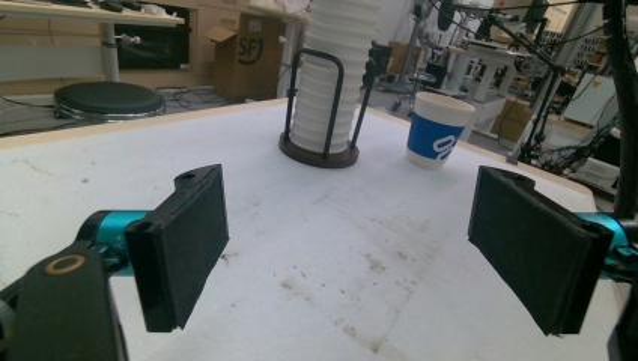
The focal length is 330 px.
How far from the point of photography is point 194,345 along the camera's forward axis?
0.176 meters

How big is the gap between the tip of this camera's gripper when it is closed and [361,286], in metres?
0.144

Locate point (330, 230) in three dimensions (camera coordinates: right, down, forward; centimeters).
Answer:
(1.0, 4.5, 29.0)

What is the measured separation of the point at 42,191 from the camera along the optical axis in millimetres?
263

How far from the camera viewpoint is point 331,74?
1.199 feet

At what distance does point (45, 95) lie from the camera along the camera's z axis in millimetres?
2026

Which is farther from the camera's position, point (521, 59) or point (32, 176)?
point (521, 59)

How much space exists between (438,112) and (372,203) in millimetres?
166

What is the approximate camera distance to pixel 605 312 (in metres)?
0.264

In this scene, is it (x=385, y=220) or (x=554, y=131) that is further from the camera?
(x=554, y=131)

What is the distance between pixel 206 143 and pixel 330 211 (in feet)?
0.606

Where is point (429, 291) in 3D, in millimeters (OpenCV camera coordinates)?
(83, 84, 246)

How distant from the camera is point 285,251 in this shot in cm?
25.5

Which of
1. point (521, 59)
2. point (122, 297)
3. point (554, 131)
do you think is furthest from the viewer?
point (554, 131)

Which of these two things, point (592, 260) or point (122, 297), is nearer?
point (592, 260)

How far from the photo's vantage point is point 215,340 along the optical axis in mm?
180

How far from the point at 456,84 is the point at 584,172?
6.615ft

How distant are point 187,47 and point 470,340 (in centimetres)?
302.1

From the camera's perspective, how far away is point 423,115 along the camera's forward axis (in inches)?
17.12

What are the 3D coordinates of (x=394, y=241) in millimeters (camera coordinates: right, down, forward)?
(68, 55, 295)

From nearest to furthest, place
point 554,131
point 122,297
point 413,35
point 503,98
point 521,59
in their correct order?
point 122,297 < point 521,59 < point 554,131 < point 503,98 < point 413,35

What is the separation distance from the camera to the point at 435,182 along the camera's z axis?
427 millimetres

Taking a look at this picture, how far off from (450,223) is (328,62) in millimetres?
218

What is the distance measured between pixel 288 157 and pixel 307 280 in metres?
0.205

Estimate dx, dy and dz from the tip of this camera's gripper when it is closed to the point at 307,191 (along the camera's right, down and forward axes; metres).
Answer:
(-0.022, 0.005, 0.229)

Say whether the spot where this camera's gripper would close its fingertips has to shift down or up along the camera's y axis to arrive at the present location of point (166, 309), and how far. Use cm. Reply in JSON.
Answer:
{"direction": "down", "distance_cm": 1.9}

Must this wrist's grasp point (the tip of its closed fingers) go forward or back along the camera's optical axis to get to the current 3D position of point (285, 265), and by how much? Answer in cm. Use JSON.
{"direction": "forward", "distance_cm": 12.9}
